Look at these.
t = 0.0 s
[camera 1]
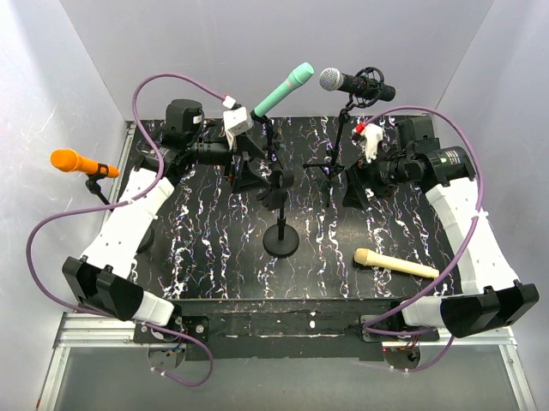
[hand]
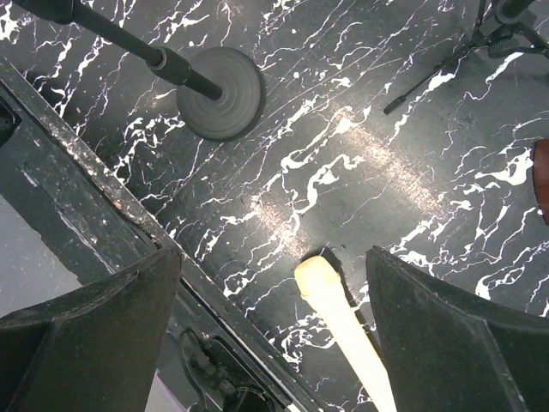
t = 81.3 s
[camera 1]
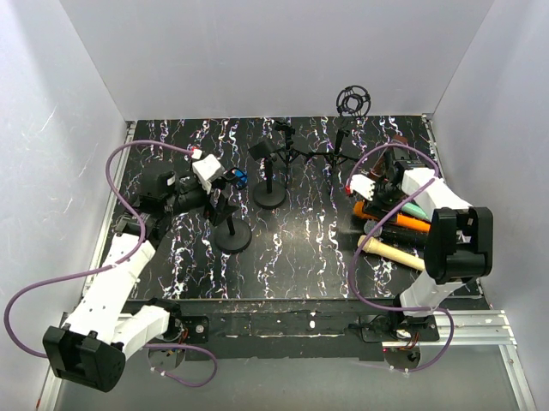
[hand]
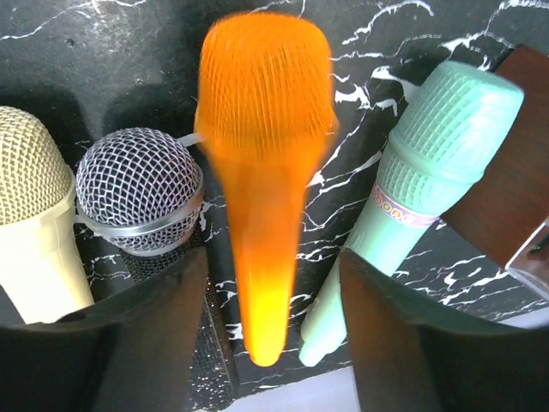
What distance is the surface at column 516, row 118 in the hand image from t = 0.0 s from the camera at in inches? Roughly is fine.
14 inches
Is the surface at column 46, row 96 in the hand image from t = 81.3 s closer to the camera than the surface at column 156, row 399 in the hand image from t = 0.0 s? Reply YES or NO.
YES
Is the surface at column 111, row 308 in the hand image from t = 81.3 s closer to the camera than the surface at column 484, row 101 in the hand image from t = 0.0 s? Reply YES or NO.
YES
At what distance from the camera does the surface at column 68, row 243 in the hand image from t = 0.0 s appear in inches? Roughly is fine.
19 inches
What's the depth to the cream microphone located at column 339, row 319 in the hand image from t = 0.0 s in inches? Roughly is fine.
15 inches
